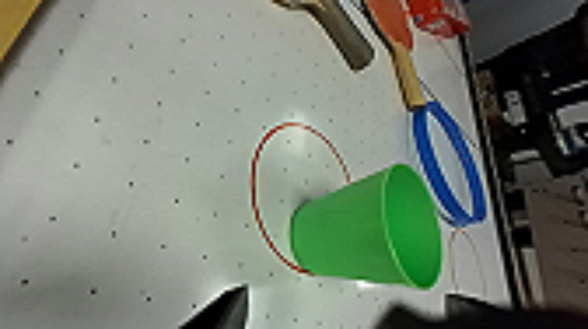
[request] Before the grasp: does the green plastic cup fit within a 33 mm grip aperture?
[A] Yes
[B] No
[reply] [B]
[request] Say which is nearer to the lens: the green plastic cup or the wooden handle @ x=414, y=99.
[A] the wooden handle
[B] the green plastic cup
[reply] [B]
